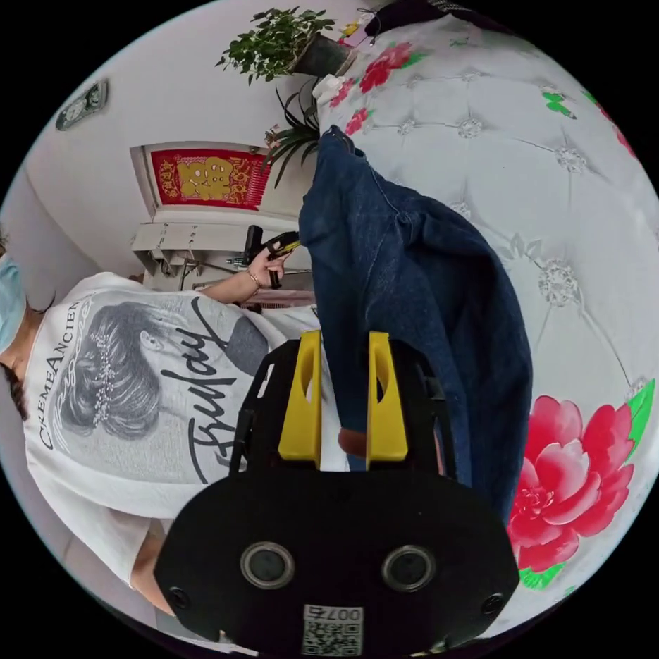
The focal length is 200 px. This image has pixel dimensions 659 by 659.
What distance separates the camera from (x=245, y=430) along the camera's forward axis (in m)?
0.066

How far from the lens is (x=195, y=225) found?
4.382 feet

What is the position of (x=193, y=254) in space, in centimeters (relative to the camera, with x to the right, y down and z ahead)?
(-115.6, -65.0, 139.5)

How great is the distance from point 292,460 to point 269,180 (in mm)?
1718

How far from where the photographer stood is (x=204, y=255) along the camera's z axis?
1.469 meters

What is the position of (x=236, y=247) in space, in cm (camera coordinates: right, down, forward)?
(-75.9, -67.1, 144.8)

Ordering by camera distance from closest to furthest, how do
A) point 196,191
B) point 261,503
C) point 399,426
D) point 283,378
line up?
1. point 261,503
2. point 399,426
3. point 283,378
4. point 196,191

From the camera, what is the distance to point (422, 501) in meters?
0.037

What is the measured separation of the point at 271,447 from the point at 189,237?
1.867 metres

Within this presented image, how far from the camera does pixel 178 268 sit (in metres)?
1.598

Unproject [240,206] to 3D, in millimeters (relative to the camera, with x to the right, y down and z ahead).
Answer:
(-763, -1056, 1427)

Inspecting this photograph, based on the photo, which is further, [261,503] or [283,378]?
[283,378]

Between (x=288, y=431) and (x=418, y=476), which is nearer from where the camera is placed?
(x=418, y=476)

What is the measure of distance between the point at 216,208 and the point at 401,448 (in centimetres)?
196.3

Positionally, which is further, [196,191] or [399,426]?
[196,191]

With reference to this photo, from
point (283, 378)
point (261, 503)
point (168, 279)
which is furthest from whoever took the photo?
point (168, 279)

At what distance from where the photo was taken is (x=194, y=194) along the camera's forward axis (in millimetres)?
1172

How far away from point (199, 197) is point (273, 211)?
66.7 cm

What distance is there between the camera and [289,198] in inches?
56.68

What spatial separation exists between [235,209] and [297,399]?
1901 millimetres

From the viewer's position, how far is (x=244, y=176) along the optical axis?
1152 millimetres

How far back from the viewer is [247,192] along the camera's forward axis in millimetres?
1299

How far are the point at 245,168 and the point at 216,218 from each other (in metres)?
0.509
